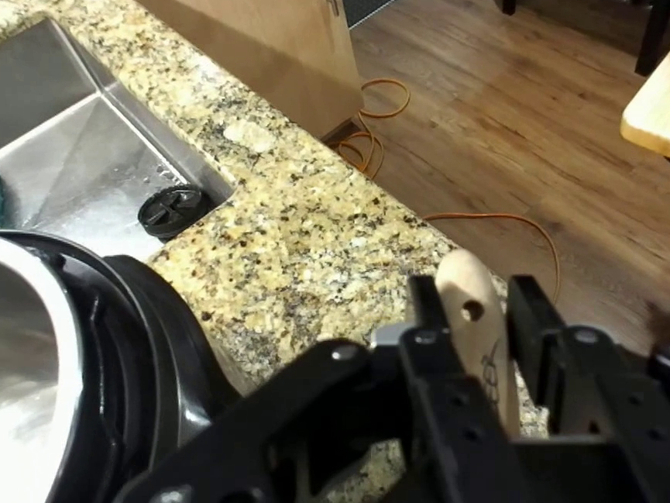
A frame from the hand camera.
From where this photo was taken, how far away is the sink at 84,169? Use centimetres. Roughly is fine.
86 cm
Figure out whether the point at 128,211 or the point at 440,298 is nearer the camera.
the point at 440,298
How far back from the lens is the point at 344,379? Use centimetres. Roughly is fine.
11 cm
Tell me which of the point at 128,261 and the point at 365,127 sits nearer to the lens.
the point at 128,261
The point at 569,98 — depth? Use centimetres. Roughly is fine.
170 cm
